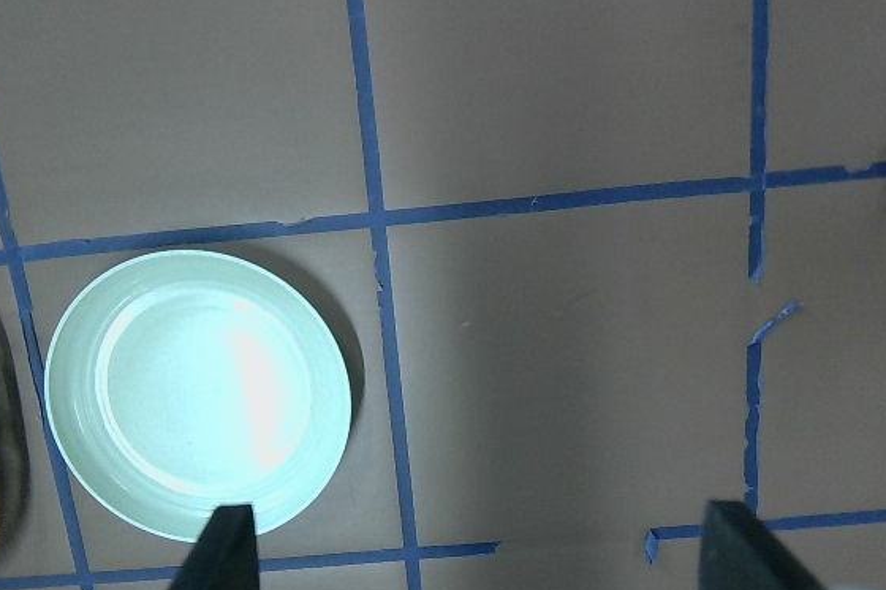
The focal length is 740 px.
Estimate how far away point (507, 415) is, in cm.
50.0
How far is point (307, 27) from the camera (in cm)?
44.5
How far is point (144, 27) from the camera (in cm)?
44.6
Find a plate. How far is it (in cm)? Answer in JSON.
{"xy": [198, 393], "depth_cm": 49.3}
